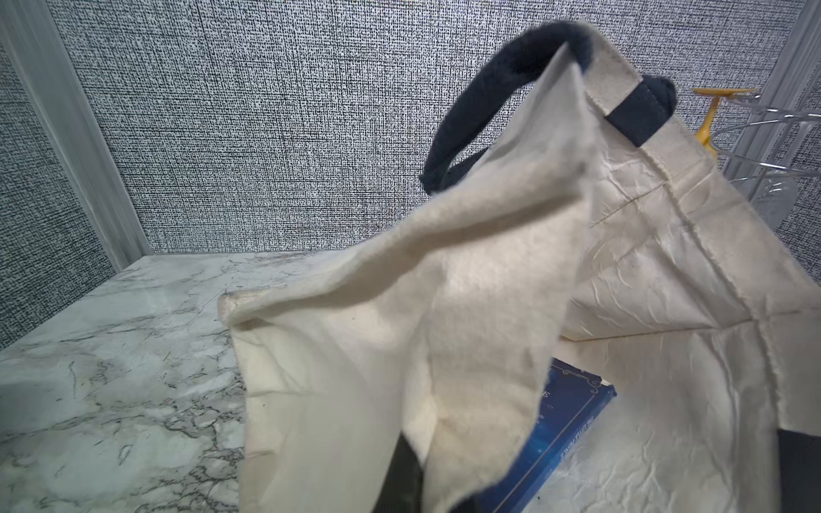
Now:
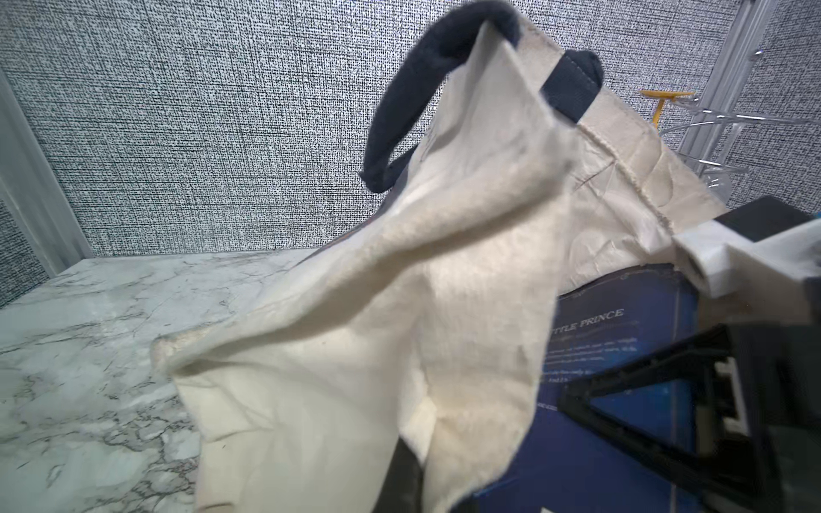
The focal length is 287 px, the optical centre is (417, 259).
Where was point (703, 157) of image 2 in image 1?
[762, 158]
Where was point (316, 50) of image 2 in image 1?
[355, 58]
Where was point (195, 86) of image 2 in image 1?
[243, 96]
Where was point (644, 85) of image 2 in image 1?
[695, 81]
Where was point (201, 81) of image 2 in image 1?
[248, 91]
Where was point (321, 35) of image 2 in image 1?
[360, 43]
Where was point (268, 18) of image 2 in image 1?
[311, 29]
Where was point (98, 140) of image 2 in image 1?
[159, 147]
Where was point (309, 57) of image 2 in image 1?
[348, 64]
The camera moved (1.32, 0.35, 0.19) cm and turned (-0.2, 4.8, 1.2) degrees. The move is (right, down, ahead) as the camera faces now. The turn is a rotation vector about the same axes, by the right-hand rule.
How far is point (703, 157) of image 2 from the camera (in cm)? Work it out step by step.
Match in image 1: (762, 158)
Lens distortion: small
With the camera's turn undone = (762, 158) rotated by (0.2, -4.8, -1.2) degrees = (707, 160)
Parallax in x = 707 - 703 = 4 px, too small to triangulate
Depth ≈ 63.8 cm
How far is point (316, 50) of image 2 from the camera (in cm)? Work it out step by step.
Match in image 1: (355, 58)
Lens distortion: small, but non-square pixels can throw off triangulation
Depth ≈ 44.0 cm
